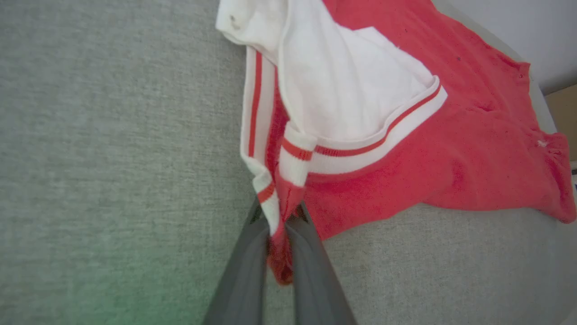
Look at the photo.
What's the front-to-back distance from the point at (53, 251) to the point at (424, 262), relative to the camera? In centimetres, please.
7.6 cm.

Depth of the garment at (406, 149) from the viewer? In centimetres, please.
15.5 cm.

Taking depth into account, what's the distance between the garment at (406, 149) and the point at (210, 231)? In centimetres, please.
13.9 cm.

